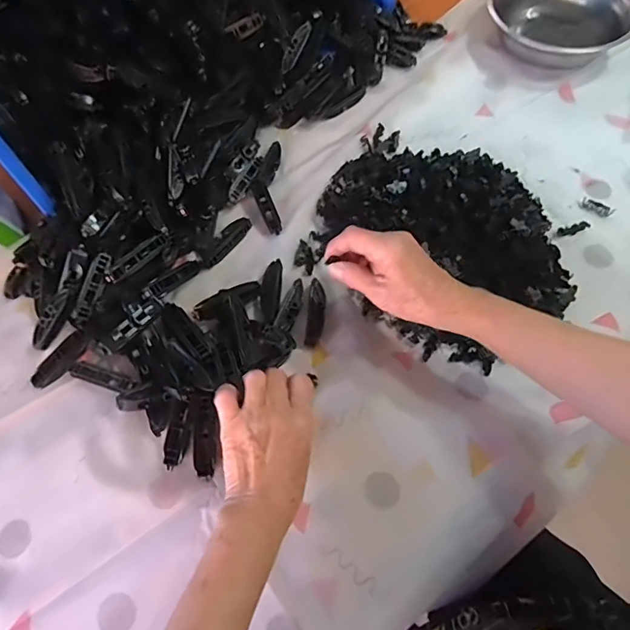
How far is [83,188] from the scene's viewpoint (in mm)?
523

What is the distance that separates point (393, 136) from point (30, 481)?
57.8 centimetres

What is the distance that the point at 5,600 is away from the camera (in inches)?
16.02

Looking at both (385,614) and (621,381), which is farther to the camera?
(385,614)

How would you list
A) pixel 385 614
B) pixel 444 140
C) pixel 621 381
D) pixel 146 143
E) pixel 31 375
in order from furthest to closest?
pixel 444 140 → pixel 146 143 → pixel 31 375 → pixel 385 614 → pixel 621 381

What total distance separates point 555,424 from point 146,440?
0.40m

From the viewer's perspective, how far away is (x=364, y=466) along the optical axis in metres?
0.44

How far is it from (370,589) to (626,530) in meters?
0.68

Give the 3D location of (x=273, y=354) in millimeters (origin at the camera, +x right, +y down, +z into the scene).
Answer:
(-44, 41, 497)

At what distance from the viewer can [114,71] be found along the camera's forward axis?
528 mm

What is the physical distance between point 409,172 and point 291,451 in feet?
1.18

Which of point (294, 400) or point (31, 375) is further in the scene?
point (31, 375)

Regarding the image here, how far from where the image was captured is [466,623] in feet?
1.41

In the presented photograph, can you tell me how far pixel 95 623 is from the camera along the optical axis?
39.4cm

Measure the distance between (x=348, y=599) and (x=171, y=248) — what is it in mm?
405

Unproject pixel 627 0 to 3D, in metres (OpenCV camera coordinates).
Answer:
(0.444, -0.448, 0.673)

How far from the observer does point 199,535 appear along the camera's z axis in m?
0.42

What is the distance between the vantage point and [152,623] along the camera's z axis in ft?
1.30

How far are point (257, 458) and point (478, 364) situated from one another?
0.25 meters

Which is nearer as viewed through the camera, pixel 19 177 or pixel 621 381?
pixel 621 381

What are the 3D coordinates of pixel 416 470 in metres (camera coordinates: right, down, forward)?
(0.093, 0.142, 0.433)

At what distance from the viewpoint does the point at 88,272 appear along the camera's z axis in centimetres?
51.4

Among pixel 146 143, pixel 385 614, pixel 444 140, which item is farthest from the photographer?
pixel 444 140
